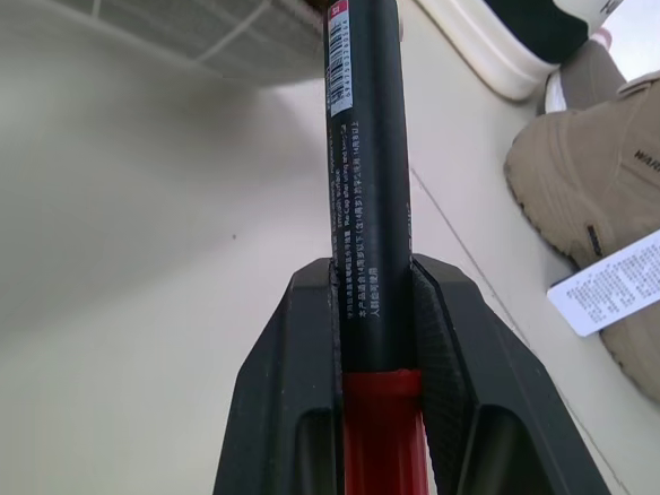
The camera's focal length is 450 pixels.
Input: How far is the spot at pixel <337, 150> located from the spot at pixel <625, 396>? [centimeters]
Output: It comes to 33.4 cm.
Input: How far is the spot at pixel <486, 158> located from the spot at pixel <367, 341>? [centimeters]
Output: It comes to 28.8 cm.
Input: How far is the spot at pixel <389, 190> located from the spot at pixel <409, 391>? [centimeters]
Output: It comes to 3.9 cm.
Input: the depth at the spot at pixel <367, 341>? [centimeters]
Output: 8.4 cm, roughly.
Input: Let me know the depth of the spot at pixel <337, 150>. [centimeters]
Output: Depth: 9.4 cm.
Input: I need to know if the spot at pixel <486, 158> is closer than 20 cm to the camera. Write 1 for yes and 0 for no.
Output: 0
